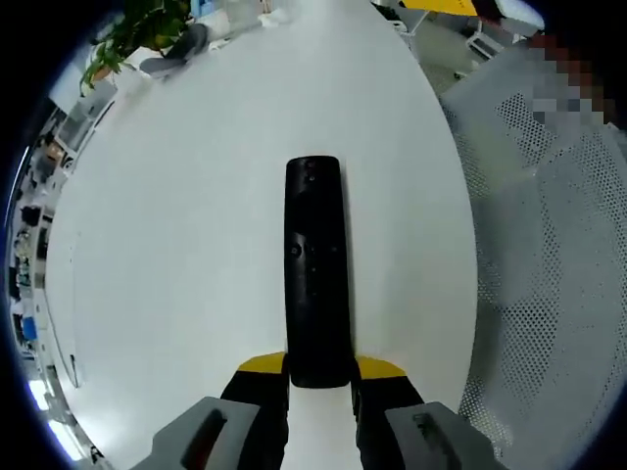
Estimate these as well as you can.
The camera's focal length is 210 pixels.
Prompt: Compare the depth of the surface at <213, 349> and the surface at <189, 213>; which is closer to the camera?
Response: the surface at <213, 349>

Prompt: Quick one: depth of the surface at <436, 328>?
Response: 119 mm

Prompt: Which one is more in the foreground, the surface at <320, 153> or the surface at <292, 250>?
Response: the surface at <292, 250>

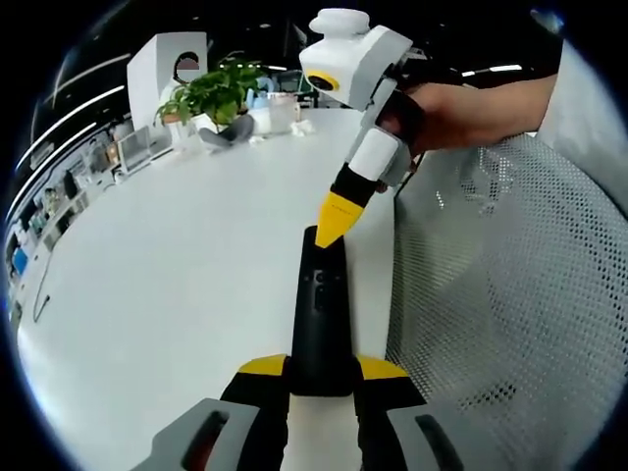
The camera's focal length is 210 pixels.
Prompt: Compare the depth of the surface at <272, 202> and the surface at <336, 116>; which is closer to the camera?
Response: the surface at <272, 202>

Prompt: Quick one: depth of the surface at <417, 257>?
Response: 193 mm

Prompt: Which one is more in the foreground, the surface at <194, 115> or the surface at <302, 427>?
Response: the surface at <302, 427>

